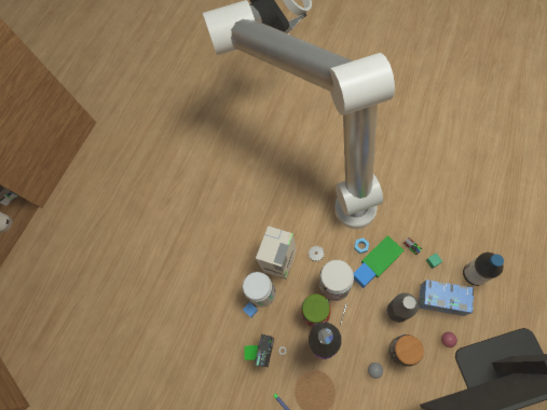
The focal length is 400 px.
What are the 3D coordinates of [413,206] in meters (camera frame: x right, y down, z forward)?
(0.428, 0.005, 1.211)

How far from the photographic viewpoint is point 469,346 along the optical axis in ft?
3.422

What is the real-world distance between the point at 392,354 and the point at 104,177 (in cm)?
104.0

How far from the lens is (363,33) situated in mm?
1480

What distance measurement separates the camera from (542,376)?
0.787 m

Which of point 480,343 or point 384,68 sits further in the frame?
point 480,343

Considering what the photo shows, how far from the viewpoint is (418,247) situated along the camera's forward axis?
3.734 feet

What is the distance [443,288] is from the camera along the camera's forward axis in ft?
3.428

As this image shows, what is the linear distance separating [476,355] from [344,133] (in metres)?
0.679

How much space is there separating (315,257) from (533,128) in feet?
2.720

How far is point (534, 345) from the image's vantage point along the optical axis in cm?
102.6

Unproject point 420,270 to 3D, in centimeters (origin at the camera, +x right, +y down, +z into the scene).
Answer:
(42.0, 18.6, 113.9)

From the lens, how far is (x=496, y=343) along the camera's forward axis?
1.038 metres

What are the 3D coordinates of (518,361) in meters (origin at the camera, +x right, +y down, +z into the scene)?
(0.546, 0.350, 0.881)

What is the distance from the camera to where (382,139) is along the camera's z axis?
1307 millimetres

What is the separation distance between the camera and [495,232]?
115.4 centimetres

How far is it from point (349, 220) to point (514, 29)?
3.215 feet

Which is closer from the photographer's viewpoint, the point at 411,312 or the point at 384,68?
the point at 384,68

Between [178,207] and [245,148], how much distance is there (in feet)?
0.953

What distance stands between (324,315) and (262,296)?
16.3cm
